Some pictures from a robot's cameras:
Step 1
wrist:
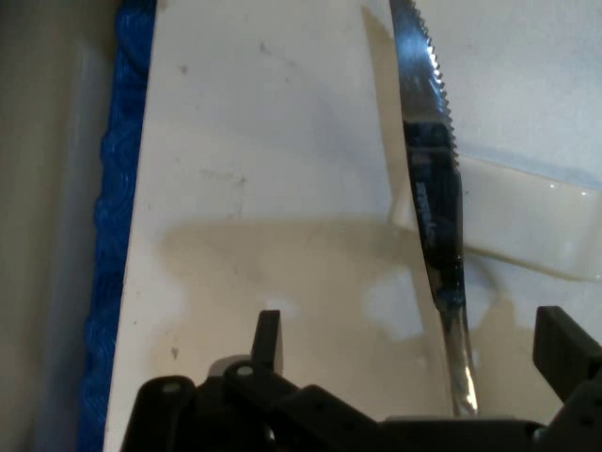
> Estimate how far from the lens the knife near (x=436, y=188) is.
The knife near (x=436, y=188) has a depth from the camera of 7.9 in.
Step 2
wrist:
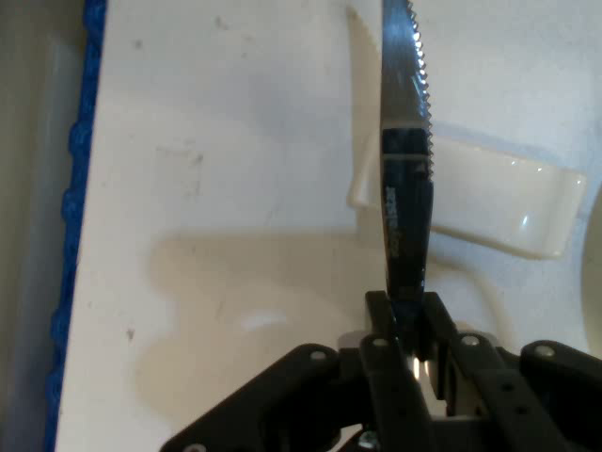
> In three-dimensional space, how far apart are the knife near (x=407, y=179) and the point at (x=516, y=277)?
The distance from the knife near (x=407, y=179) to the point at (x=516, y=277) is 3.1 in.
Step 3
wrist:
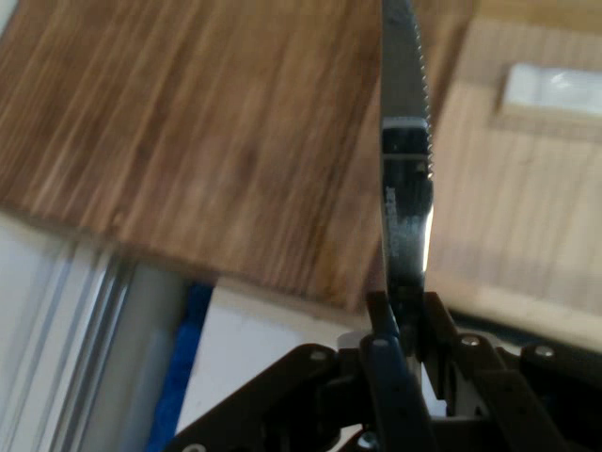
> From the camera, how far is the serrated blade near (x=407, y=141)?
The distance between the lens and the serrated blade near (x=407, y=141) is 6.4 in.
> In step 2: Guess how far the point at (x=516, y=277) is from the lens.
The depth of the point at (x=516, y=277) is 8.3 in.
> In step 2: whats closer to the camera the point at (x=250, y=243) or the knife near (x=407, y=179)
Measured from the camera, the closer of the point at (x=250, y=243) and the knife near (x=407, y=179) is the knife near (x=407, y=179).
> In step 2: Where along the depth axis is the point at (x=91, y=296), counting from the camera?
The camera sees the point at (x=91, y=296) at a depth of 9.2 in.
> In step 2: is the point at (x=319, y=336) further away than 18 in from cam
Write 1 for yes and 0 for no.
0
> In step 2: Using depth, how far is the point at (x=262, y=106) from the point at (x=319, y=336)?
A string stretched from the point at (x=262, y=106) to the point at (x=319, y=336) would measure 3.6 in.
